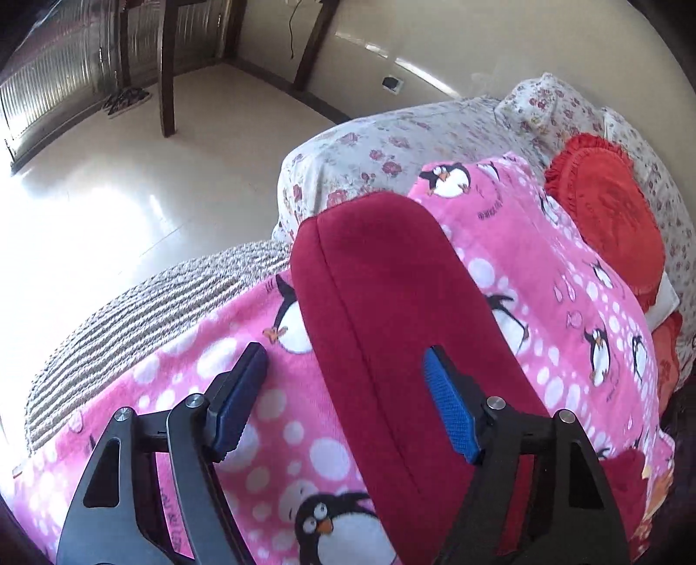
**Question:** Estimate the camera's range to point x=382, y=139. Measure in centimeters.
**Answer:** ~27.4 centimeters

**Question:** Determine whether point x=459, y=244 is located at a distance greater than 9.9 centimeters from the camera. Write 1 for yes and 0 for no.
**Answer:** 1

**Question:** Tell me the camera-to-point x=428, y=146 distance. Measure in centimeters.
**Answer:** ~29.5 centimeters

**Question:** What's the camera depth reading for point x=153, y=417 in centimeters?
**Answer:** ~6.4 centimeters

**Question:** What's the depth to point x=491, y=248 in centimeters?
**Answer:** ~14.6 centimeters

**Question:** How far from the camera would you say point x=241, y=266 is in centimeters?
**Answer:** ~15.1 centimeters

